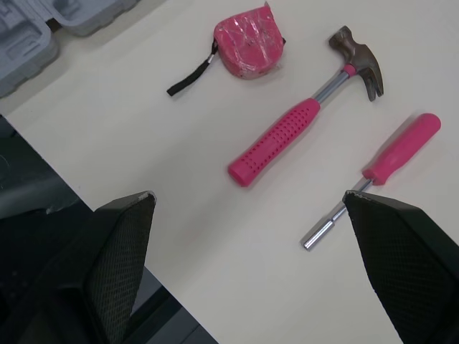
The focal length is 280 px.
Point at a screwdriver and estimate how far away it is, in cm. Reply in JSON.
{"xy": [419, 132], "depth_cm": 24.9}
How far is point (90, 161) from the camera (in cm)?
23.3
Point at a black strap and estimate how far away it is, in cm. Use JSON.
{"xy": [193, 77], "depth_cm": 25.0}
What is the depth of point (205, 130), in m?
0.25
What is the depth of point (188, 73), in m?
0.25
